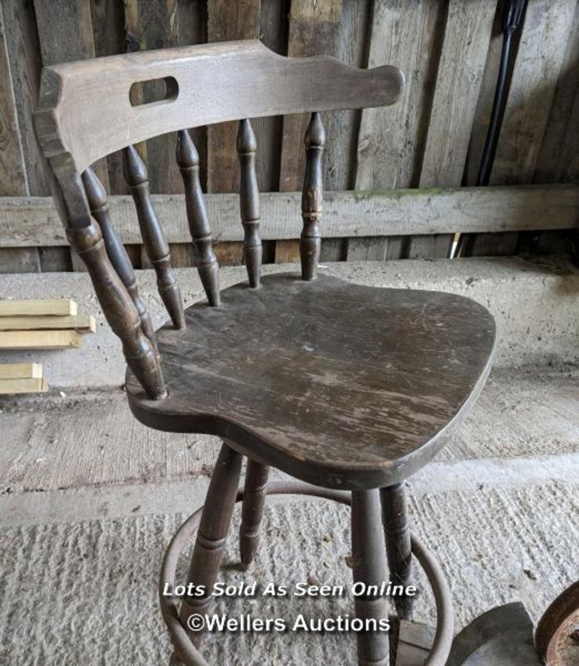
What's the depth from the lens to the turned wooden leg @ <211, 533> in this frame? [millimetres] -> Roughly 1351mm.
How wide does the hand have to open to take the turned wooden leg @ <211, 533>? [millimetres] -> Roughly 38mm.
